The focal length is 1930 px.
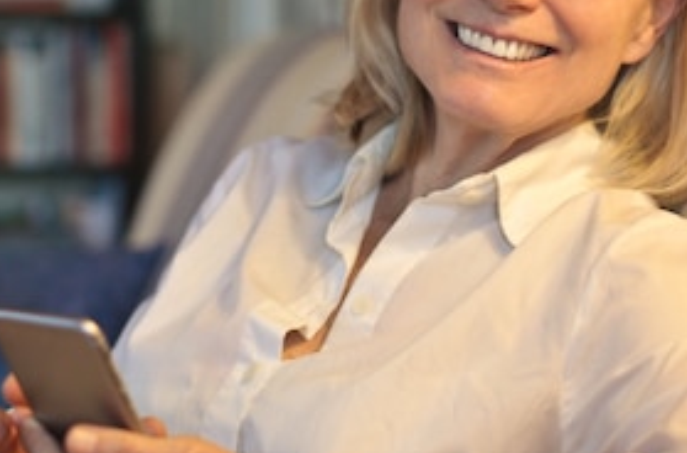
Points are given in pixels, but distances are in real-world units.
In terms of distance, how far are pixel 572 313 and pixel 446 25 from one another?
313mm

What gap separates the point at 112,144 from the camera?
14.3 ft

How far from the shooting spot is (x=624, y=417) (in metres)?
1.24

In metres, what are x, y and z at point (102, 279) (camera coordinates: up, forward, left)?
(-0.07, 2.39, 0.30)

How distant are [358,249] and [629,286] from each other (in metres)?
0.33

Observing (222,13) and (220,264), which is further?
(222,13)

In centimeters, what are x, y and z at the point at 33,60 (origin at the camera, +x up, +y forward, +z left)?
(37, 431, 70)

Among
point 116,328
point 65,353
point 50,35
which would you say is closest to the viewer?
point 65,353

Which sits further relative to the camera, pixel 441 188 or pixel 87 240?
pixel 87 240

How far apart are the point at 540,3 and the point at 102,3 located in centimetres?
298

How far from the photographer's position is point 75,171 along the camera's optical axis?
4344 mm

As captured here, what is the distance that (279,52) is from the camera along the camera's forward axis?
106 inches

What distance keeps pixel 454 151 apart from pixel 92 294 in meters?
0.90

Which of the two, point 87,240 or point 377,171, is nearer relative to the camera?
point 377,171

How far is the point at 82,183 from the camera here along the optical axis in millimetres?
4501

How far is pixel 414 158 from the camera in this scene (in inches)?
64.6

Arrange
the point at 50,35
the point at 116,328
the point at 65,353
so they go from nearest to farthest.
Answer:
the point at 65,353 → the point at 116,328 → the point at 50,35

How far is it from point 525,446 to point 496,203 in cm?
21

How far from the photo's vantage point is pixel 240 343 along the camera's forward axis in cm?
150

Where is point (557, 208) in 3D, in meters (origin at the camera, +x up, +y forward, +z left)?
(0.01, 1.39, -0.15)

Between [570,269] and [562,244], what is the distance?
26 millimetres

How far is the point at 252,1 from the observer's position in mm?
4094

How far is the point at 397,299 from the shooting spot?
1.43 metres
